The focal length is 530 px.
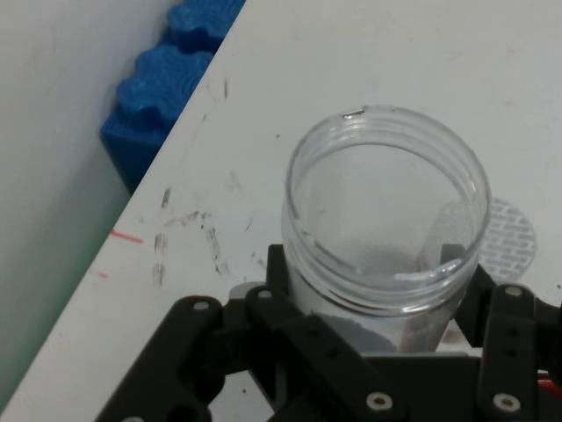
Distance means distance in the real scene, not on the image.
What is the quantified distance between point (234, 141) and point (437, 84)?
22.9cm

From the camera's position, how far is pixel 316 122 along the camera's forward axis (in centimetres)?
55.8

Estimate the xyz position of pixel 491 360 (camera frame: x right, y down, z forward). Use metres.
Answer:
(0.043, 0.031, 0.111)

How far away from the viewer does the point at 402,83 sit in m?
0.58

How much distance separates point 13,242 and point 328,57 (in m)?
0.40

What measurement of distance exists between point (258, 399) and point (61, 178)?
37.6 cm

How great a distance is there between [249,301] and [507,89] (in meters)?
0.52

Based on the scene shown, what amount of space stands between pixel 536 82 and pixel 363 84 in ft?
0.60

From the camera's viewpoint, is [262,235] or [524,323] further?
[262,235]

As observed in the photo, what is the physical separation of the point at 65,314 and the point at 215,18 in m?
0.45

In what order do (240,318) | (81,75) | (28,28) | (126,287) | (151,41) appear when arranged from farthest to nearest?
(151,41) → (81,75) → (28,28) → (126,287) → (240,318)

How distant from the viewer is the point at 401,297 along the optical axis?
0.481 feet

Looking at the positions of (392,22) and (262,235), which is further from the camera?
(392,22)

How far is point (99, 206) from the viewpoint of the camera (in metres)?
0.71

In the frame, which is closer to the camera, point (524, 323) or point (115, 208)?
point (524, 323)

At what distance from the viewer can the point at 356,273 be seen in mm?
144

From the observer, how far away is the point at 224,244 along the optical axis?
0.48 m

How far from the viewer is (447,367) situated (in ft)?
0.38

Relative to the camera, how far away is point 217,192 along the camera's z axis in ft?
1.69

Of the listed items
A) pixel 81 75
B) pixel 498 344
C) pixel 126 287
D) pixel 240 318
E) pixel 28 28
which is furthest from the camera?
pixel 81 75

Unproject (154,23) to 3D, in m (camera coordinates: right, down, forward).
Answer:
(-0.174, -0.255, 0.730)

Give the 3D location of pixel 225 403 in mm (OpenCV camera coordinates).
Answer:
(-43, 147, 406)

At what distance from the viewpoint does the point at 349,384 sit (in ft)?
0.33
